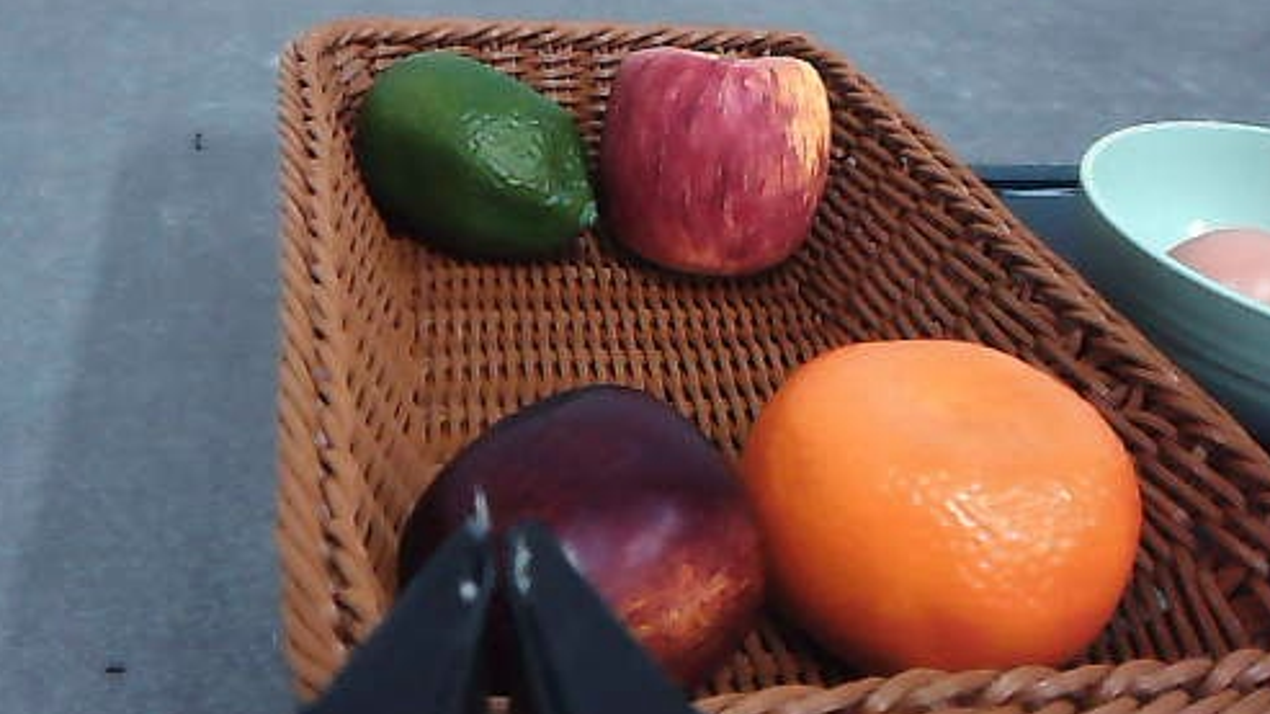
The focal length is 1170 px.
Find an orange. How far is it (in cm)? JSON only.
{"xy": [941, 501], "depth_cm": 21.6}
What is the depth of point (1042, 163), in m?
0.506
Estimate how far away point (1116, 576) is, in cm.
21.9
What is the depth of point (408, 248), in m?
0.377
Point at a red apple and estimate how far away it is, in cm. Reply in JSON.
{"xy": [717, 158], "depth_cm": 33.8}
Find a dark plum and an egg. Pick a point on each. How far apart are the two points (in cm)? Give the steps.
Dark plum: pixel (596, 521), depth ≈ 20.2 cm
Egg: pixel (1253, 264), depth ≈ 38.8 cm
Gap across the image ≈ 23.5 cm
Depth gap = 38.8 − 20.2 = 18.6 cm
Straight-line distance = √(gap across the image² + depth gap²) = √(23.5² + 18.6²) = 30.0 cm
